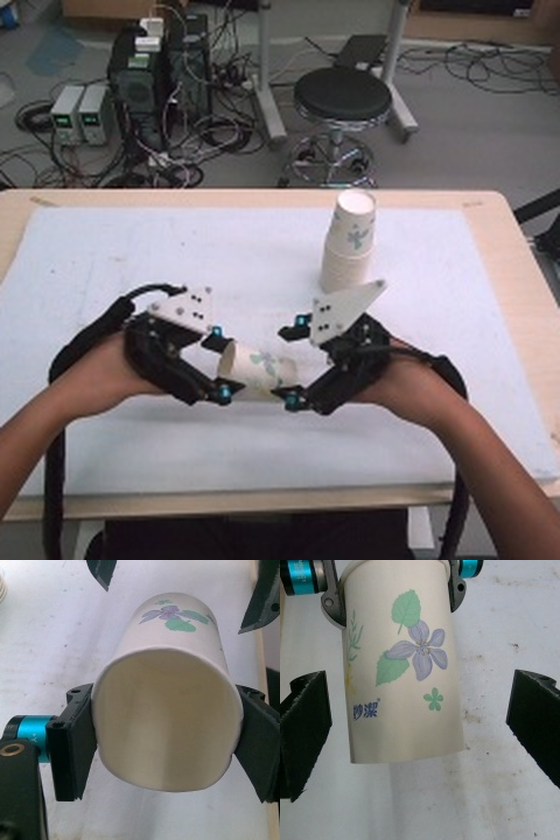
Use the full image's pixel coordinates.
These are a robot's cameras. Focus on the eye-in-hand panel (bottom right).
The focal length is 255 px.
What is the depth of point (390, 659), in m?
0.099
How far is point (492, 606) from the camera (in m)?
0.320
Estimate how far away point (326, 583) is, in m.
0.111
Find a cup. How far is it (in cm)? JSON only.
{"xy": [403, 671], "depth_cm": 9.8}
